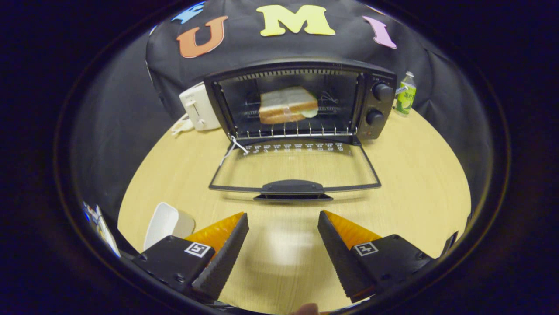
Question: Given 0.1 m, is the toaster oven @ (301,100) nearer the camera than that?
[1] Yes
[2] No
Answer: 2

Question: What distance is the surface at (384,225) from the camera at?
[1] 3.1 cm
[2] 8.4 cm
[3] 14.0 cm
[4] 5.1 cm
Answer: 3

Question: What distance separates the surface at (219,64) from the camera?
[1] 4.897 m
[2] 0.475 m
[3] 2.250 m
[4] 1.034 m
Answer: 2

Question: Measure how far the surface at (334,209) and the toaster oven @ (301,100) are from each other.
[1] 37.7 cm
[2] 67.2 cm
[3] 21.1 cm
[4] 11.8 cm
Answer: 3

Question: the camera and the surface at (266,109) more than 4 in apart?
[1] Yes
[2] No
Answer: 1

